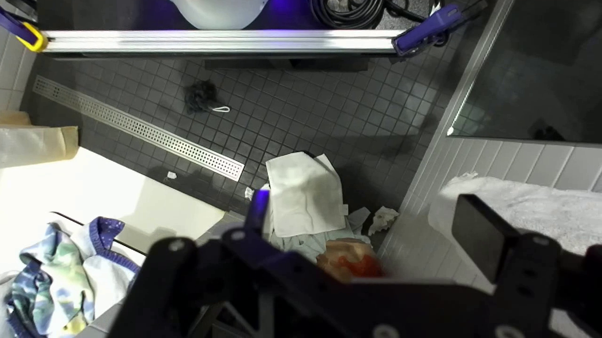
**am i right that the white cloth at (306, 194) is further from camera than the metal rail at (211, 41)
A) Yes
B) No**
A

**am i right that pixel (45, 42) is further from camera than pixel (569, 218)
A) Yes
B) No**
A

**am i right that pixel (221, 149) is further from camera than pixel (415, 47)
A) Yes
B) No**
A

**am i right that pixel (471, 70) is further from camera than pixel (285, 262)
A) No
B) Yes**
B

